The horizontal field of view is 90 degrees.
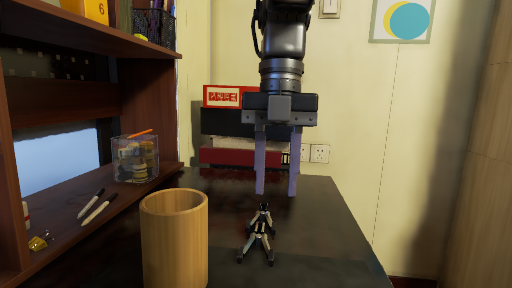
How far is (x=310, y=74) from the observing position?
1.171 m

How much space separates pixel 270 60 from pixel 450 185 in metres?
1.251

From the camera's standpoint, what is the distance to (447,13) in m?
1.068

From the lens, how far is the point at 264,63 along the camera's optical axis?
0.374 meters

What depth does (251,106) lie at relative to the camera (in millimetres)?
380

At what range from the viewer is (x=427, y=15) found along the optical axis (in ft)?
3.522

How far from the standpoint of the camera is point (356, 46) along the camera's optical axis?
112.9 cm

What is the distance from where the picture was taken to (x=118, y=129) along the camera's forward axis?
89.1 centimetres

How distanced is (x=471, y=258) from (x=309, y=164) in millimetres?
773

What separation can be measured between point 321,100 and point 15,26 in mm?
1032

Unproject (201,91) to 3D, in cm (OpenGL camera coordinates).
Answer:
(-23.2, 22.4, -110.1)

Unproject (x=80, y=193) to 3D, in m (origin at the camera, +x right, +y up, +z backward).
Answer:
(-0.398, -0.112, -0.586)

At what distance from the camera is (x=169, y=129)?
0.859 meters

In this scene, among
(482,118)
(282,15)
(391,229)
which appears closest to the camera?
(282,15)

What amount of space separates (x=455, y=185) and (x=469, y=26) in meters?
0.691

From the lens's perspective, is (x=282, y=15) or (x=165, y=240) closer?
(x=165, y=240)

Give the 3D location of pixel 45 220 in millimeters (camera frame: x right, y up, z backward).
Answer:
(-377, -137, -463)

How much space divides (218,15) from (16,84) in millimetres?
853

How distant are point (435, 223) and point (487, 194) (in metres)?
0.286

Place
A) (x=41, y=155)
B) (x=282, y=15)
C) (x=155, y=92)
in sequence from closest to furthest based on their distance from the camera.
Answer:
(x=282, y=15) < (x=41, y=155) < (x=155, y=92)

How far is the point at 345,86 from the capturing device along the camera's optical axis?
1165mm

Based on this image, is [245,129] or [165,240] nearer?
[165,240]

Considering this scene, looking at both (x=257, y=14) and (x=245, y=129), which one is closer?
(x=257, y=14)
